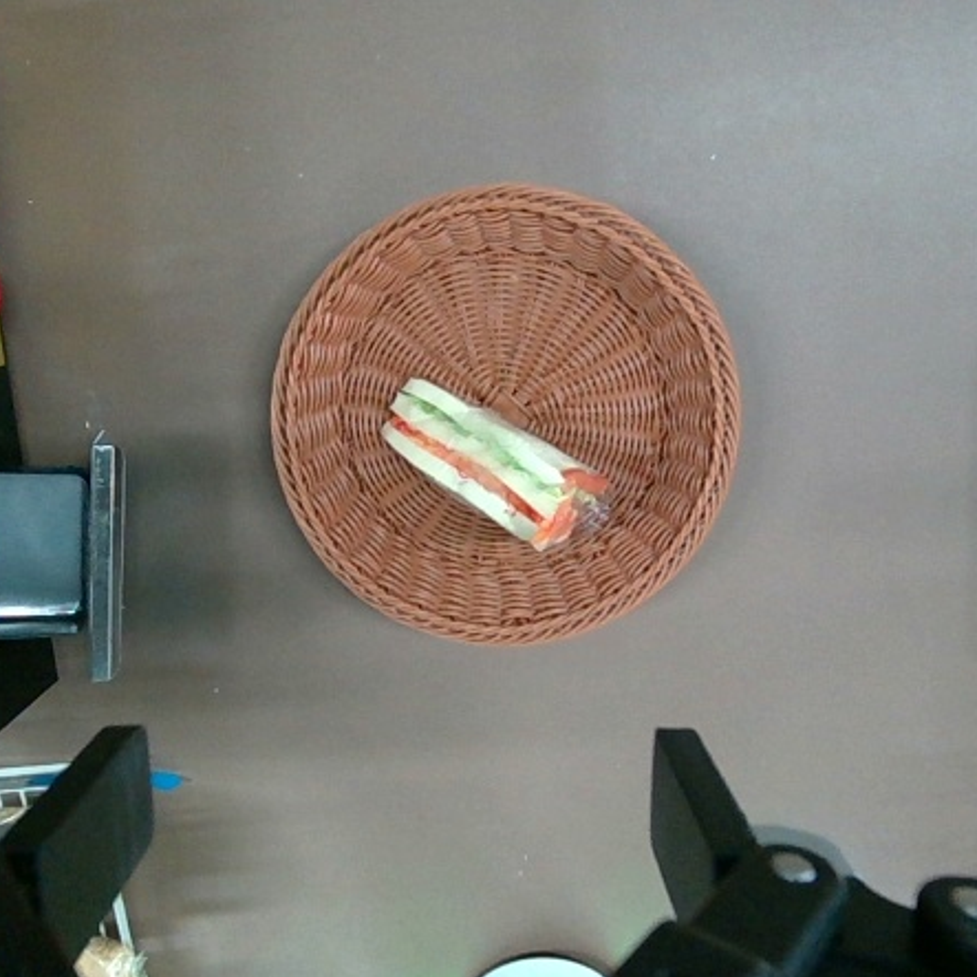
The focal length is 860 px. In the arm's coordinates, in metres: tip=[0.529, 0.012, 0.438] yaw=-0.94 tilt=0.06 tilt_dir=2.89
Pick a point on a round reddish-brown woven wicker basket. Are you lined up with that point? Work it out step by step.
Round reddish-brown woven wicker basket: at (642, 283)
Spot straight below the gripper: (472, 436)
Offset right in the picture ≈ 0.105 m
Offset up in the picture ≈ 0.088 m
Picture right, in the arm's axes = (cos(yaw), sin(yaw)) = (cos(-0.94), sin(-0.94)) = (0.590, -0.808)
Picture up, in the arm's axes = (-sin(yaw), cos(yaw)) = (0.808, 0.590)
Move = offset right · picture right + offset up · picture up = 0.105 · (0.590, -0.808) + 0.088 · (0.808, 0.590) = (0.133, -0.033) m
New position = tip + move = (0.529, 0.012) + (0.133, -0.033) = (0.662, -0.021) m
Length of the move = √(0.133² + (-0.033)²) = 0.137 m
Lined up (within 0.02 m)? 0.137 ≥ 0.02, so no
